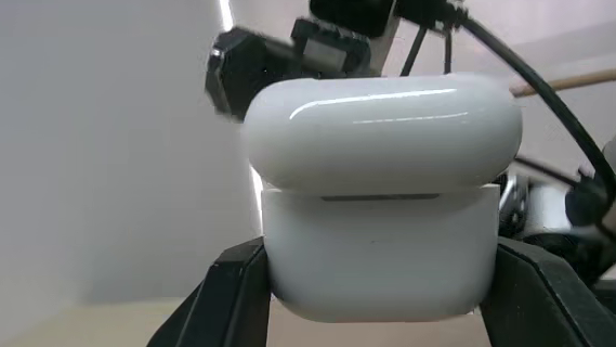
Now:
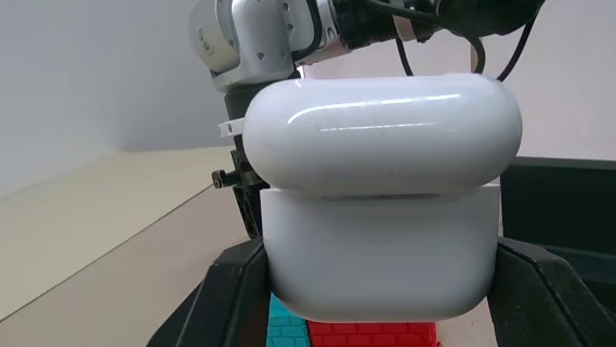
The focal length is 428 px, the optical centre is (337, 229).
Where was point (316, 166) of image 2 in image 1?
moved
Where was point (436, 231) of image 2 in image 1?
moved
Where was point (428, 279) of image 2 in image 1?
moved
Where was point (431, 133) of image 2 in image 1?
moved
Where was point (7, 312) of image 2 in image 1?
out of view
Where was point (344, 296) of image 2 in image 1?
moved
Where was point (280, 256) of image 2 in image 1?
moved
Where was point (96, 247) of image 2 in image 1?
out of view
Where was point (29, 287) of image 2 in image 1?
out of view
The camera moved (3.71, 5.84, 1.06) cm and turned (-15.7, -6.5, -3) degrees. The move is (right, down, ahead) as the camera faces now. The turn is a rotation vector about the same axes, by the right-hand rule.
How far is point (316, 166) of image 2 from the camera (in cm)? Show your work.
Match in image 1: it moved, so can't triangulate
Depth by eye ≈ 7.3 cm
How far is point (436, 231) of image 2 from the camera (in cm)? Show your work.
Match in image 1: it moved, so can't triangulate
Depth by eye ≈ 8.4 cm
